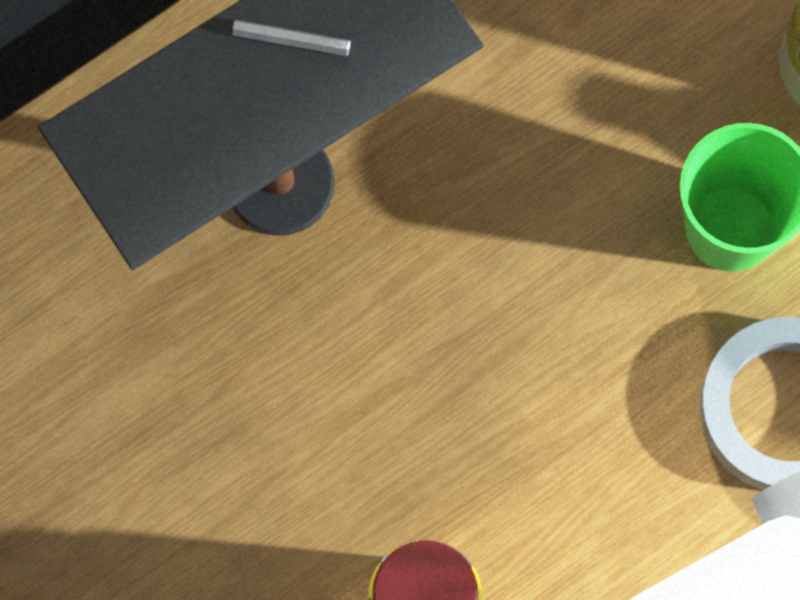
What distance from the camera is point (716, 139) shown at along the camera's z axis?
5.311 ft

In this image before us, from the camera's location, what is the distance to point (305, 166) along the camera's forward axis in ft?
5.579

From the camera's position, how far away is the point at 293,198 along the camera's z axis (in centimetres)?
169.6

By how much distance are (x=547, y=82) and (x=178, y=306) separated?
0.281 meters

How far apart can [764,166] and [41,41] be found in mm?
501

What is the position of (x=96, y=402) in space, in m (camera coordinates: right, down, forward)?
(-0.192, 0.065, 1.674)

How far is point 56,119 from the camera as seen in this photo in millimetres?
1504

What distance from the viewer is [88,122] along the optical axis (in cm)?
150.4

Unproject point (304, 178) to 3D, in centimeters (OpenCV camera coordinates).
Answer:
(-6.1, -7.8, 169.9)

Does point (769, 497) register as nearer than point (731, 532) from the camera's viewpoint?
Yes

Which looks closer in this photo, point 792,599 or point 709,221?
point 792,599

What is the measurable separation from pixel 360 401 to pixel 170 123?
0.848 ft

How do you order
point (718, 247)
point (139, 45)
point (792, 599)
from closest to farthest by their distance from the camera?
1. point (792, 599)
2. point (718, 247)
3. point (139, 45)

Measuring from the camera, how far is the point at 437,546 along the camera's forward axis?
1.541m

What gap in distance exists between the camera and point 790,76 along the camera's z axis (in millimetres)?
1696

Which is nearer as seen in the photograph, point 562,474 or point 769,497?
point 769,497

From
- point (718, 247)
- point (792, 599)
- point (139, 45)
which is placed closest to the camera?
point (792, 599)

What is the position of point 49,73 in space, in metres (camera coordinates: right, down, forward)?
(-0.246, -0.159, 1.855)

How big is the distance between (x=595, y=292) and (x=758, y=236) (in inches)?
4.36

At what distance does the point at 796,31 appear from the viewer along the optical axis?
5.396 feet

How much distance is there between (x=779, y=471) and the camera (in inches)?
64.35

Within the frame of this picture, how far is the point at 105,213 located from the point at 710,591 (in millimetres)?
504

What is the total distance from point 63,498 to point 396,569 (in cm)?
24.4
